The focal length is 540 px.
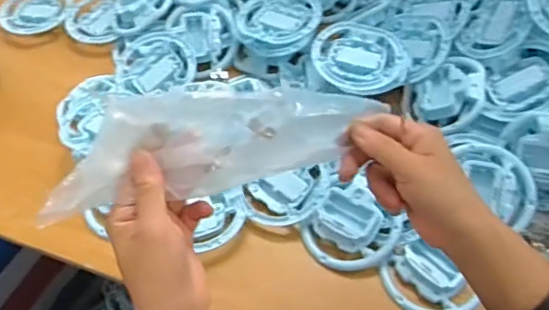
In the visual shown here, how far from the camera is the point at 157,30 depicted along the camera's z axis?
72.2 cm

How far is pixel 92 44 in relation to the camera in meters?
0.74

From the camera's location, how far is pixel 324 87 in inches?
25.66

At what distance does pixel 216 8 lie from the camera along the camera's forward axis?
0.71m

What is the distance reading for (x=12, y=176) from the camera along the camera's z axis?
24.81 inches

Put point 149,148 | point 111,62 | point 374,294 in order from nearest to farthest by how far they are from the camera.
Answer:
point 149,148, point 374,294, point 111,62

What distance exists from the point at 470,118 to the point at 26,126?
0.53m

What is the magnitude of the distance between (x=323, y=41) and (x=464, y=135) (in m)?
0.20

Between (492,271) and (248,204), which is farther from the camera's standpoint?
(248,204)

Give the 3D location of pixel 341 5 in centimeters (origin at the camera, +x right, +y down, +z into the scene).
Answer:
(9.2, -20.6, 74.9)

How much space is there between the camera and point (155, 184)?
0.36 m

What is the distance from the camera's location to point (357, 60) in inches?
24.99

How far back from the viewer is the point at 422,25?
66.4 centimetres

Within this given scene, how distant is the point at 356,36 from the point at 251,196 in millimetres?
232

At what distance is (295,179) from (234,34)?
22.4 centimetres

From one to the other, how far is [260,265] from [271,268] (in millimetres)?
11

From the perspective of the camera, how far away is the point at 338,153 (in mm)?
423

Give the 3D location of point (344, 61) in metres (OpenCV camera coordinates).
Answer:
(0.081, -0.109, 0.634)

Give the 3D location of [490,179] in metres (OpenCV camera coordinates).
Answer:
(0.212, 0.024, 0.532)

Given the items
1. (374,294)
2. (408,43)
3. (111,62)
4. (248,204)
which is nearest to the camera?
(374,294)

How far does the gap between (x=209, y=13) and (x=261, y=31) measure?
0.08 meters

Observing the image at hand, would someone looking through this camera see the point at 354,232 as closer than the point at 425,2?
Yes

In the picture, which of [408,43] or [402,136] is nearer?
[402,136]
